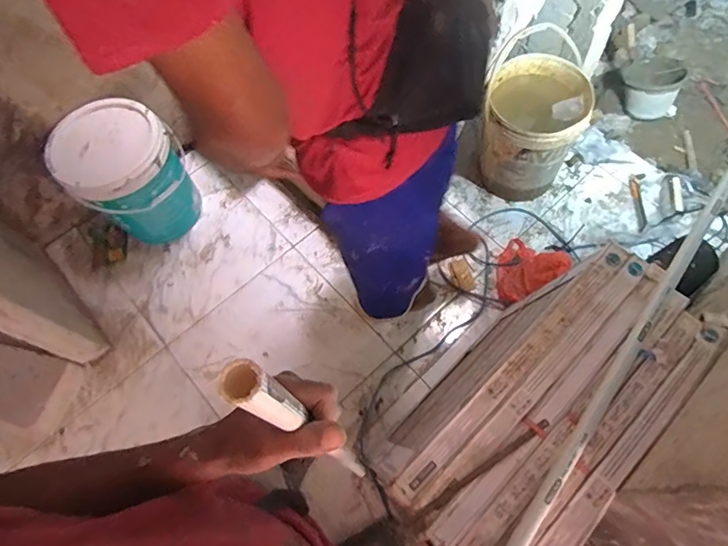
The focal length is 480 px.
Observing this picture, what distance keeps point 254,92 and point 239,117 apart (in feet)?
0.08

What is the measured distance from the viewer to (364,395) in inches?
56.89

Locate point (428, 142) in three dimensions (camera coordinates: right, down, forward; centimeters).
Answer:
(8.7, -17.3, 63.9)

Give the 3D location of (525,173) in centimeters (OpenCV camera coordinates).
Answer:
(51.2, -31.6, 150.1)

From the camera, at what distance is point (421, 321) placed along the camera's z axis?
1.52 metres

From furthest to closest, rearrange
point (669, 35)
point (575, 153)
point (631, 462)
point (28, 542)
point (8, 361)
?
point (669, 35)
point (575, 153)
point (8, 361)
point (631, 462)
point (28, 542)

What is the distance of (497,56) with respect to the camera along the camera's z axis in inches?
53.58

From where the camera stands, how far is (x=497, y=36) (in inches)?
51.08

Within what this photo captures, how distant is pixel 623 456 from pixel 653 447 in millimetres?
48

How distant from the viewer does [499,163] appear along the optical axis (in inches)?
59.09

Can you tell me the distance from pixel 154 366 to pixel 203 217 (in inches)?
21.70

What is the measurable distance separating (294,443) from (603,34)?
175.4 cm

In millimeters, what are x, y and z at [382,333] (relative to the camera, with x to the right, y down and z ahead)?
(62, 187, 1515)

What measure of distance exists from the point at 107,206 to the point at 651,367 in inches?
56.73

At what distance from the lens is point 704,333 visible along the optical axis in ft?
2.64

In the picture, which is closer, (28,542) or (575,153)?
(28,542)

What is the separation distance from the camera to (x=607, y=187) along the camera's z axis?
5.470 feet

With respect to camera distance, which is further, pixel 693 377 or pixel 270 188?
pixel 270 188

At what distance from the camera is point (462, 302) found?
1538 millimetres

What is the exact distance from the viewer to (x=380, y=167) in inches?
25.31

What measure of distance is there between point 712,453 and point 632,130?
1676 millimetres

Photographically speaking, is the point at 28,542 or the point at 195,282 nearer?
the point at 28,542

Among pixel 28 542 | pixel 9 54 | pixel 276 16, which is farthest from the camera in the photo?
pixel 9 54
